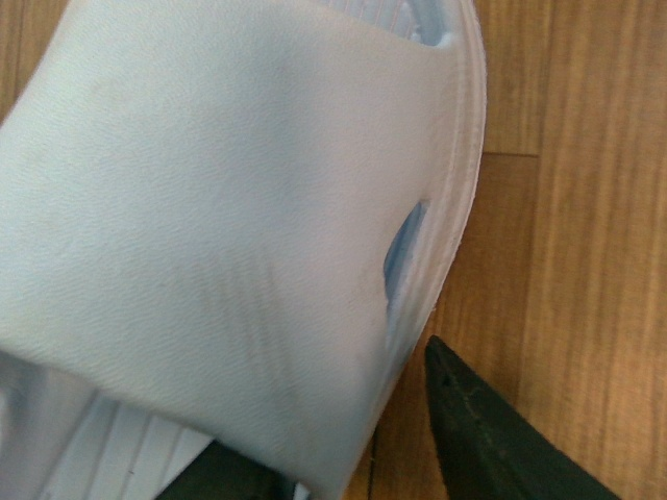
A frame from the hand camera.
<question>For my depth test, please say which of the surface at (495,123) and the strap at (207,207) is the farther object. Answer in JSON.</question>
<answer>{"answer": "surface at (495,123)"}</answer>
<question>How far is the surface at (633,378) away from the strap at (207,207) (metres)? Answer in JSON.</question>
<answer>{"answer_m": 0.115}</answer>
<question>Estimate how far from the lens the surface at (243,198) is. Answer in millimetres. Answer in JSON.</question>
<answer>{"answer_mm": 66}</answer>
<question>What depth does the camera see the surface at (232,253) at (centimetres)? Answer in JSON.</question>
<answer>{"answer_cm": 6.5}</answer>
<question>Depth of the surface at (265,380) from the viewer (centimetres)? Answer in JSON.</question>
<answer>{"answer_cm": 6.6}</answer>
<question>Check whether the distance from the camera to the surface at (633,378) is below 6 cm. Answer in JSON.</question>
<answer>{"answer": false}</answer>
